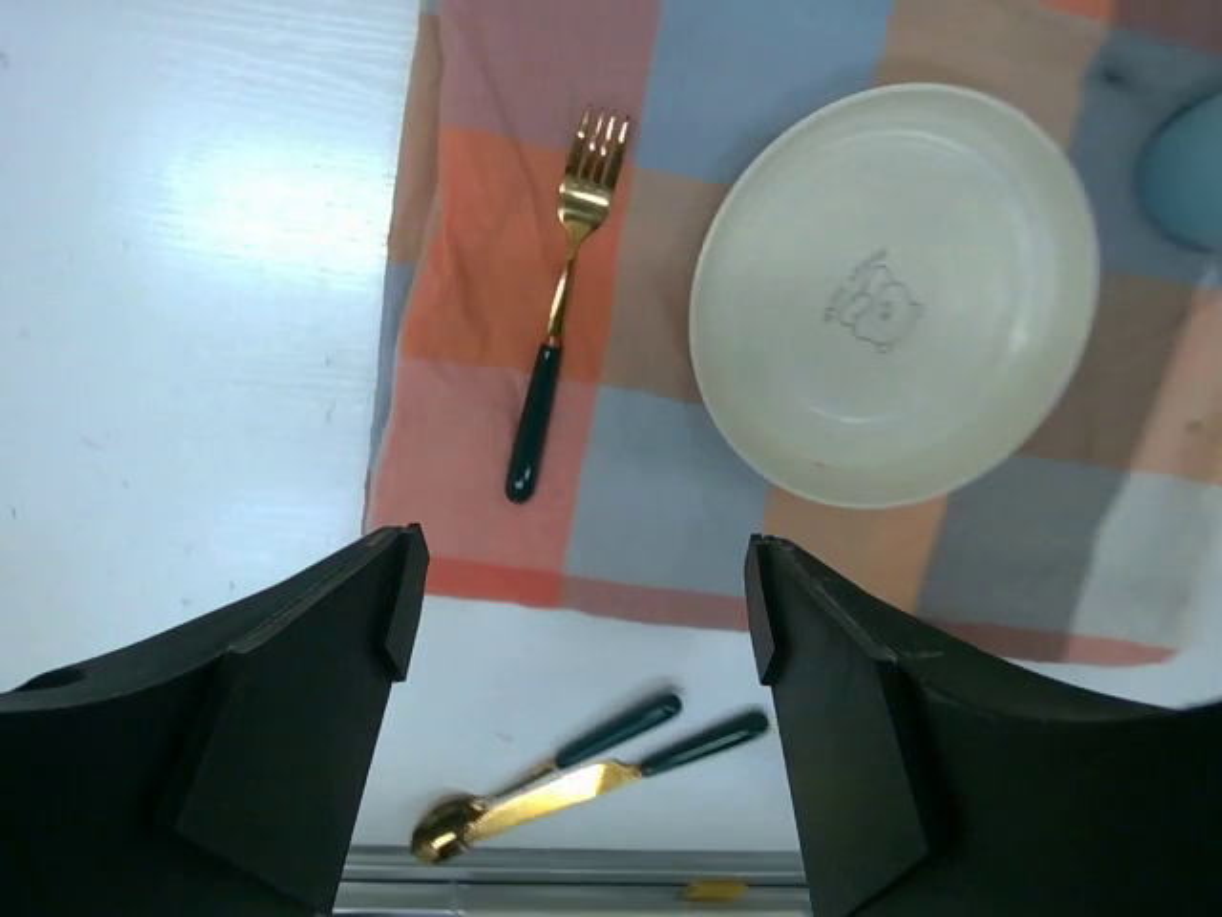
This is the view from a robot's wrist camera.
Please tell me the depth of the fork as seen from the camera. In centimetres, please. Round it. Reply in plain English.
Estimated at 36 centimetres.
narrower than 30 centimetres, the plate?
yep
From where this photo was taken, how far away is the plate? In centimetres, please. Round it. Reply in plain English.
37 centimetres from the camera.
